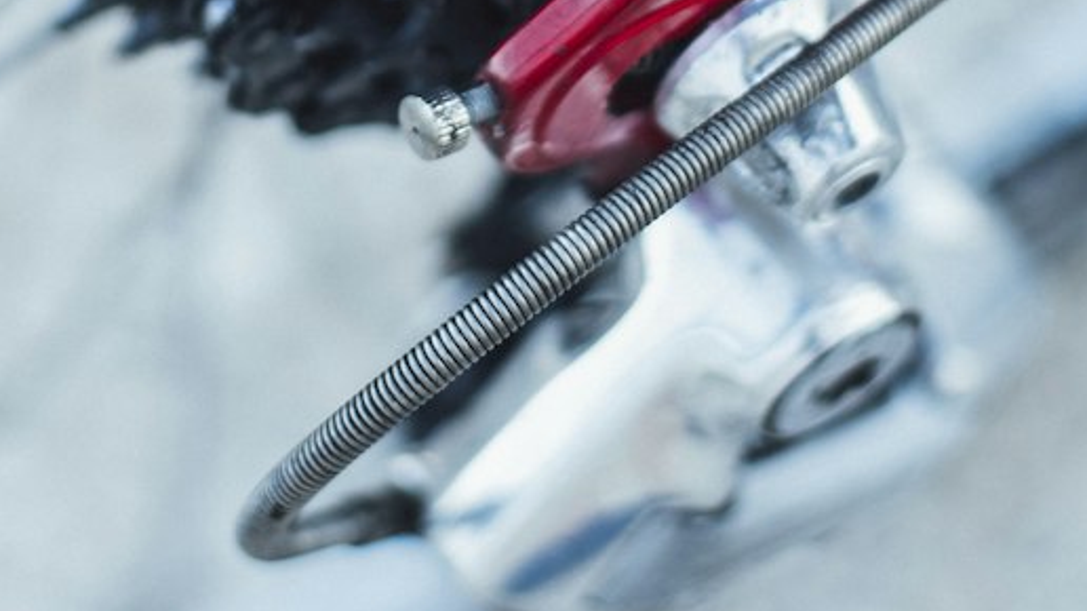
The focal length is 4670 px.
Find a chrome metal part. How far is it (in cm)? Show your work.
Location: (729, 357)
Edges: (483, 597), (932, 154)
Apparent span = √((932 − 483)² + (597 − 154)²) = 631 px
Actual span ≈ 6.6 cm
Distance = focal length × actual span ÷ apparent span = 4670 × 6.6 ÷ 631 = 48.8 cm
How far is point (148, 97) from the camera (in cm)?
69.2
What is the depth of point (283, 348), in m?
0.671
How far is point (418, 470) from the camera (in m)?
0.494
